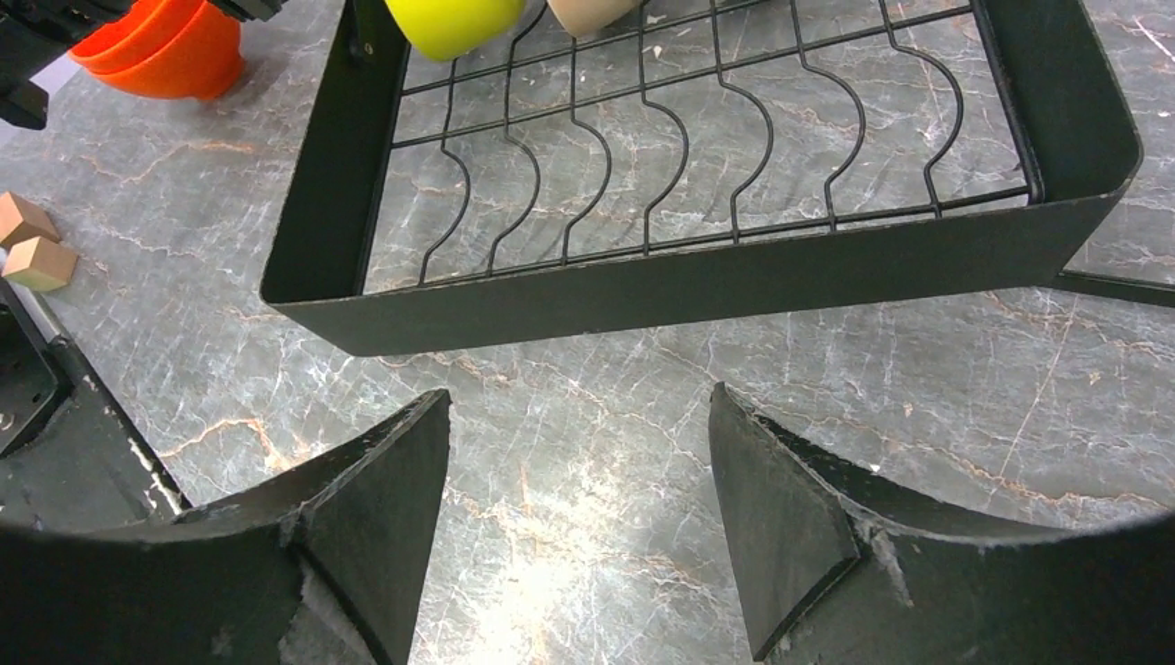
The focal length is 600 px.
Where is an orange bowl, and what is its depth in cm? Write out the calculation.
Pixel: (193, 68)
Edges: (138, 94), (240, 31)
Apparent size = sqrt((240 - 138)^2 + (94 - 31)^2) = 120 px
Physical size: about 8.1 cm
Distance from the camera = focal length * physical size / apparent size = 600 * 8.1 / 120 = 40.5 cm
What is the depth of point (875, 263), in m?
0.20
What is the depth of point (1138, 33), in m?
0.24
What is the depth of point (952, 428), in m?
0.20
